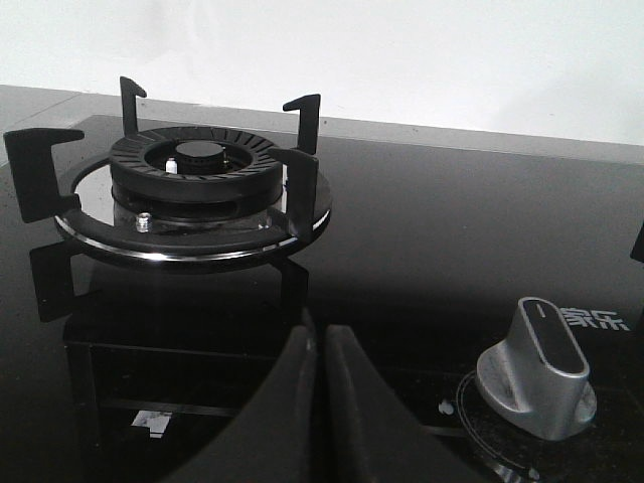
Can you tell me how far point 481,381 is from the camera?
0.186 meters

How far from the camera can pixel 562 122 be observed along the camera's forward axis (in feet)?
1.903

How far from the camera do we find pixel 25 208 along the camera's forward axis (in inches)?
10.03

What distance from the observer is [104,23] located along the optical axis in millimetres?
536

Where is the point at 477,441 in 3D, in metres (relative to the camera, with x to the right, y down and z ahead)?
(0.053, 0.076, 0.172)

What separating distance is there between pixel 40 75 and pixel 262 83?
248mm

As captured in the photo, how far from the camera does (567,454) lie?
0.563 ft

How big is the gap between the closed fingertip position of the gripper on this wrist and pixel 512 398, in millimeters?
97

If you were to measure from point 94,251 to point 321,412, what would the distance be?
0.656 feet

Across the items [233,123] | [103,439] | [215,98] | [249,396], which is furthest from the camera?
[215,98]

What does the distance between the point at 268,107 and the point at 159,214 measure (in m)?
0.320

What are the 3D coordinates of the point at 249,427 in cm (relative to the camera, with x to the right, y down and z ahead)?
(-1.1, 3.0, 7.3)

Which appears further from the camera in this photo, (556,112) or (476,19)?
(556,112)

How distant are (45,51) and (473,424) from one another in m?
0.577

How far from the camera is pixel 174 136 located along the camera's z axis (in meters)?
0.352

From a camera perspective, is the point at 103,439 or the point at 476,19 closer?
the point at 103,439

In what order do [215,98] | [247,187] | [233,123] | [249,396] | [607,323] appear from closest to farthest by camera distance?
[249,396]
[607,323]
[247,187]
[233,123]
[215,98]

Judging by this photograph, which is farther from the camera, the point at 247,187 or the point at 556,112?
the point at 556,112

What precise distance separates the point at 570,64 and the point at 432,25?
0.523 feet

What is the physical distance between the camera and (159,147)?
33.5 cm

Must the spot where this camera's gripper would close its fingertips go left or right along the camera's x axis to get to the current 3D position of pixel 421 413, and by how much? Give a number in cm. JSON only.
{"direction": "right", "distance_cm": 3.6}

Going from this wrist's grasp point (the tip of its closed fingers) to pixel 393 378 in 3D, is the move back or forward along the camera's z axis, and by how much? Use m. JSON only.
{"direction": "forward", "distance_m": 0.081}

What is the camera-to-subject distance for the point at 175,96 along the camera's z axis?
0.571 metres

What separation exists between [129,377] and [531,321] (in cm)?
14.9

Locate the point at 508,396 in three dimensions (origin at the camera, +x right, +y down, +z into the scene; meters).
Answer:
(0.067, 0.063, 0.179)

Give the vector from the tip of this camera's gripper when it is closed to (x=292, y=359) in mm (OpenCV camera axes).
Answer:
(-5, -7, -23)

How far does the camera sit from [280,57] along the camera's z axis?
0.550m
